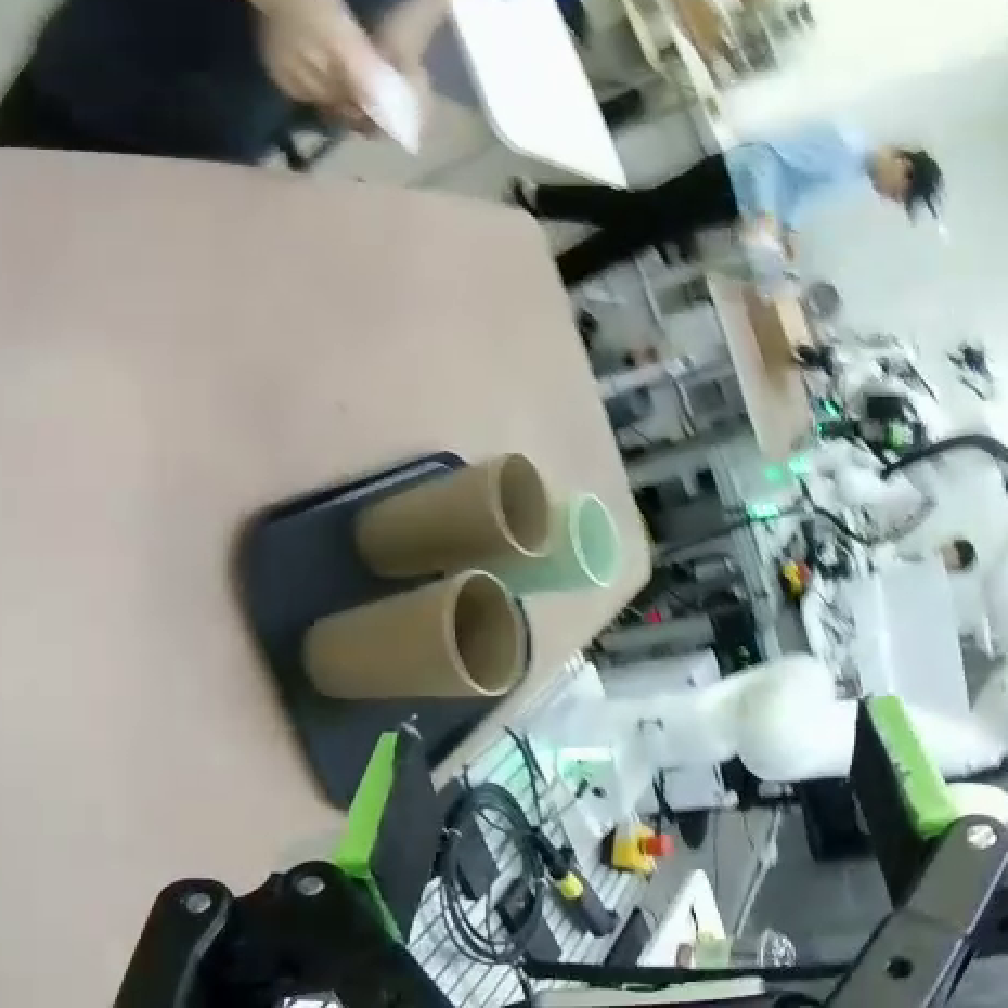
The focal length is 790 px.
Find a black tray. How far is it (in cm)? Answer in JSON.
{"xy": [300, 569], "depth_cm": 59.8}
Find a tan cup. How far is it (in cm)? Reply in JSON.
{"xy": [445, 638], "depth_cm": 49.5}
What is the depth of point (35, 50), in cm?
58.6
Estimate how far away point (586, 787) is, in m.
1.093
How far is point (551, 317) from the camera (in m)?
1.127
